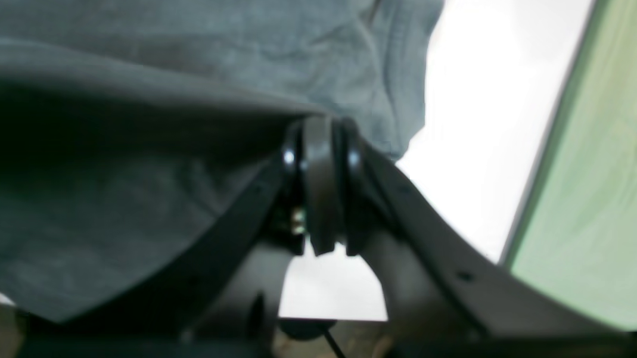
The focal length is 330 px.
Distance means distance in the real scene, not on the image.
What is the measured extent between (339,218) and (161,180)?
106 mm

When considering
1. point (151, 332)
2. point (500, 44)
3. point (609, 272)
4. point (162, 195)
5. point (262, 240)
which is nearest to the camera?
point (151, 332)

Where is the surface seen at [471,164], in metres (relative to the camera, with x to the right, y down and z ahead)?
(0.119, -0.011, 0.248)

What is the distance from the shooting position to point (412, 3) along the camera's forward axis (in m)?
0.179

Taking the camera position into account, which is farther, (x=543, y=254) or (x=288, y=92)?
(x=543, y=254)

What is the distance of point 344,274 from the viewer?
0.740 feet

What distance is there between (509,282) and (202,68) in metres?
0.154

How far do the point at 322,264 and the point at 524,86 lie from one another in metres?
0.211

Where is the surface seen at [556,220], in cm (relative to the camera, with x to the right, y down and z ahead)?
(22.8, 4.0, 30.2)

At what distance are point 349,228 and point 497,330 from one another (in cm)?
5.7

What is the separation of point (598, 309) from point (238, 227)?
1.610 ft

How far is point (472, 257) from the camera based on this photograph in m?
0.062

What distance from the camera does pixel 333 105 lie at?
0.594 ft

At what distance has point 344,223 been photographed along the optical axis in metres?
0.101

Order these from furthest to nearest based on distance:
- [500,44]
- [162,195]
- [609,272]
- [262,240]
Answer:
[609,272], [500,44], [162,195], [262,240]

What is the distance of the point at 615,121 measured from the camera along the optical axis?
307 mm

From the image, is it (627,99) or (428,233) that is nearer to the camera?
(428,233)

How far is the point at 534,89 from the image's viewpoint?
0.843 feet

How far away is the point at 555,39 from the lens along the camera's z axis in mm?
254

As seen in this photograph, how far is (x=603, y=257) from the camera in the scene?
35.7 cm

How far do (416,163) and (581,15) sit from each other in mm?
202

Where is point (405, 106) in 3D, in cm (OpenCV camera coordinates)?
(5.3, -4.5, 19.6)

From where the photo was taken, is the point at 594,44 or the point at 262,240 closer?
the point at 262,240
